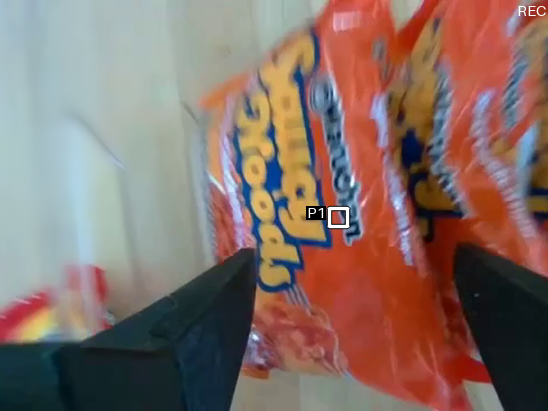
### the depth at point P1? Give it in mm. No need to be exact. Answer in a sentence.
The camera sees point P1 at a depth of 111 mm.

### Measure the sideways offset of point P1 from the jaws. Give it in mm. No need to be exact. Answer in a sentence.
In the left-right direction, point P1 is displaced from the claw by 3 mm to the left.

